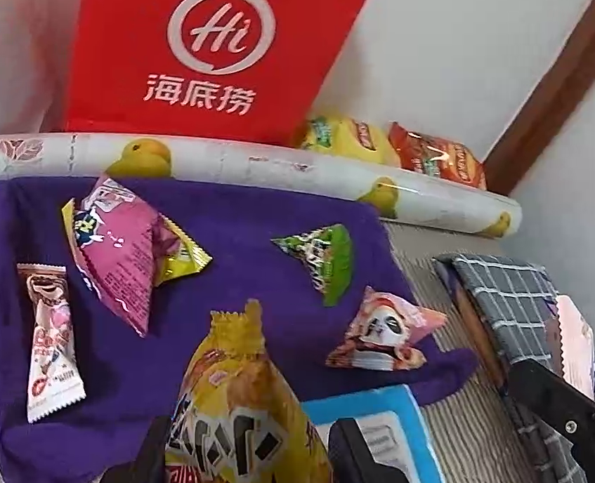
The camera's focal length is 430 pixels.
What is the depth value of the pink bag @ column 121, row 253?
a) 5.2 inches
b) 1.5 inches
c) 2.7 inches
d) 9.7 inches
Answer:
d
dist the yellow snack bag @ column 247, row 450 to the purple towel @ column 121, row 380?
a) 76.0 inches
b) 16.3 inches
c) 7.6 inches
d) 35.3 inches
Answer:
c
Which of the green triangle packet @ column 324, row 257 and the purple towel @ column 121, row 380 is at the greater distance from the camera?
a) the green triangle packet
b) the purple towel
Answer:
a
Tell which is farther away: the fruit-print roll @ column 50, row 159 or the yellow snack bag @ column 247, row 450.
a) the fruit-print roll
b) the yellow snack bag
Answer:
a
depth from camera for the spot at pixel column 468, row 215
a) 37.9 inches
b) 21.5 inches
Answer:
b
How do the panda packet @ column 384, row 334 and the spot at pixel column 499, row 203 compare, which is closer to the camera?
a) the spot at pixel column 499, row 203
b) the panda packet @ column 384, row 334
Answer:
b
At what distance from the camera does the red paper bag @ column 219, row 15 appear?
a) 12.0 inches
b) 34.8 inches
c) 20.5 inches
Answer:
a
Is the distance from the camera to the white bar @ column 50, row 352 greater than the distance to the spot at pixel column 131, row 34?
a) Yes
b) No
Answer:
b
